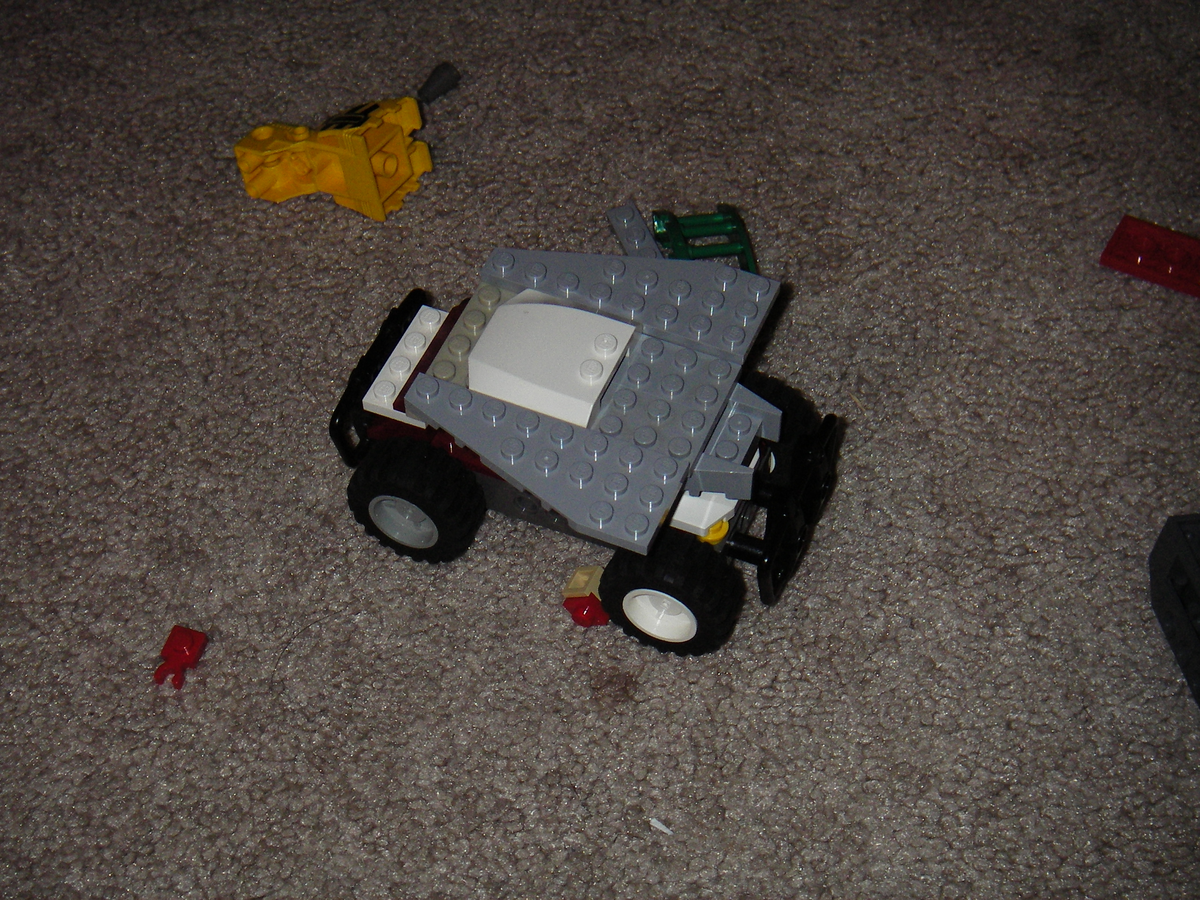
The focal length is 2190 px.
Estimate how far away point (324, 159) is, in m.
0.562
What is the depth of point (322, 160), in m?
0.562
